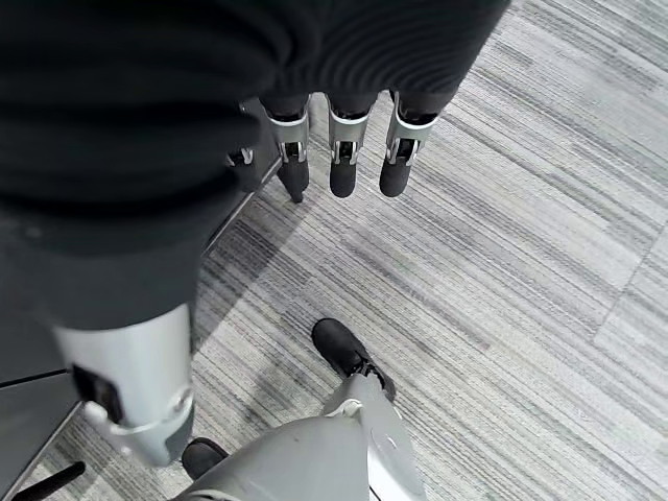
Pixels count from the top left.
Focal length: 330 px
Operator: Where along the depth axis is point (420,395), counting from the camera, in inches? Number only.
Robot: 23
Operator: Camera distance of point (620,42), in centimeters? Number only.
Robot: 66
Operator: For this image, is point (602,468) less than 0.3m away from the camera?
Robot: nope
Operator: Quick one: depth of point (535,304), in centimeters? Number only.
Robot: 60
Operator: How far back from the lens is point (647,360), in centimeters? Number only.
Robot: 56
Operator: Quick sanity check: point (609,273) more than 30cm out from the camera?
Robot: yep
